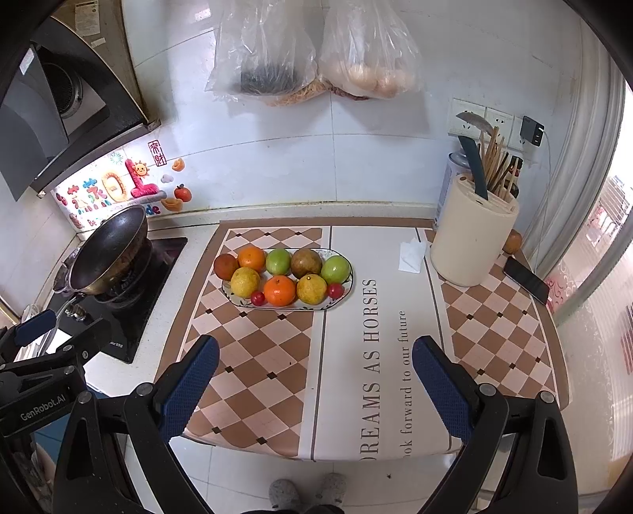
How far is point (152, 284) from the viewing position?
21.68 inches

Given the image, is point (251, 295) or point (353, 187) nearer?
point (251, 295)

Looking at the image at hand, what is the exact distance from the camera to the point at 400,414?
0.33 m

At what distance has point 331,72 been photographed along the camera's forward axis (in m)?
0.32

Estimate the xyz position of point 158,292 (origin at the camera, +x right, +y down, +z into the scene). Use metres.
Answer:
(-0.403, 0.062, 0.532)

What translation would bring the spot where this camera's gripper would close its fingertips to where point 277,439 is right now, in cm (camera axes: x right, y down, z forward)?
(-6.1, 23.8, 19.0)

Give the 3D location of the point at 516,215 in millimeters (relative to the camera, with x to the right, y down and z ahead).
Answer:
(374, -98, 330)

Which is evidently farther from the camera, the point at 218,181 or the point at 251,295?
the point at 218,181

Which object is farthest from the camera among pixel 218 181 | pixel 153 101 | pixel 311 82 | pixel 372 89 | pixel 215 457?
pixel 215 457

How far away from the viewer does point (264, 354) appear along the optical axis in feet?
1.39

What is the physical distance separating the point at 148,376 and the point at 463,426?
1.808 feet

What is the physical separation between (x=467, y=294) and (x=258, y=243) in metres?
0.52

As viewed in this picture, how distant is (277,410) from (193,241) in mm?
522

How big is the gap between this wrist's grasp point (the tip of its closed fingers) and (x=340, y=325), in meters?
0.33

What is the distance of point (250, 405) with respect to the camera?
360mm

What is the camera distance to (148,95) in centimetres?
37.6

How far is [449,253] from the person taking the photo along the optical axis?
1.466 feet

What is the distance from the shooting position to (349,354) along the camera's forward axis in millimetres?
410

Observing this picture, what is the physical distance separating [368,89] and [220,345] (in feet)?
1.76

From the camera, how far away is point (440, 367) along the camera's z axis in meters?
0.08

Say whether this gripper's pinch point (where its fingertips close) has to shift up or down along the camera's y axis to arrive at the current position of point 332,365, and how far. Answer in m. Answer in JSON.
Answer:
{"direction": "down", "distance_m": 0.131}

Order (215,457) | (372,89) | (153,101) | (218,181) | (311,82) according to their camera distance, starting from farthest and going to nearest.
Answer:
(215,457), (218,181), (153,101), (311,82), (372,89)

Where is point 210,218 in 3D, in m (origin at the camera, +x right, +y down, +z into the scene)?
(-0.316, -0.152, 0.680)

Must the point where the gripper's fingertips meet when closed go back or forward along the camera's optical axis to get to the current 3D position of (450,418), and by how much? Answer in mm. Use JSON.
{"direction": "back", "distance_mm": 59}

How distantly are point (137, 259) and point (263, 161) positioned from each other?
1.315 feet

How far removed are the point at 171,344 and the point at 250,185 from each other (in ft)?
1.43
